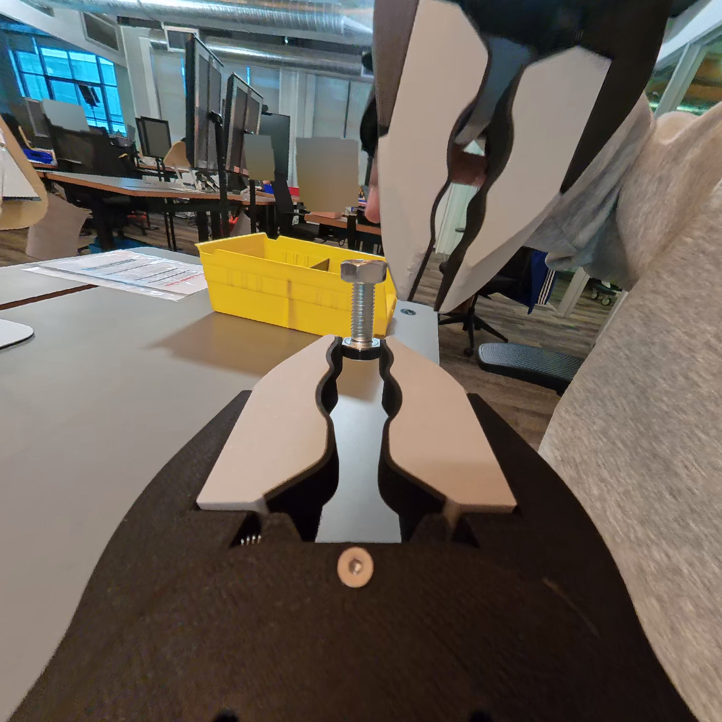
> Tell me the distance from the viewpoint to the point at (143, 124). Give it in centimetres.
Close to 278.4 centimetres.
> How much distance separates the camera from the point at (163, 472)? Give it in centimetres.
Around 7.0 centimetres.
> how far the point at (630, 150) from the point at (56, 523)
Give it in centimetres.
I'd say 49.0 centimetres.
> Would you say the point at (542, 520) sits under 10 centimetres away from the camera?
yes
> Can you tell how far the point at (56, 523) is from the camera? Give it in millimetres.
Roughly 188 millimetres from the viewpoint.
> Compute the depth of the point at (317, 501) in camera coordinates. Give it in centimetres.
Around 7.4 centimetres.
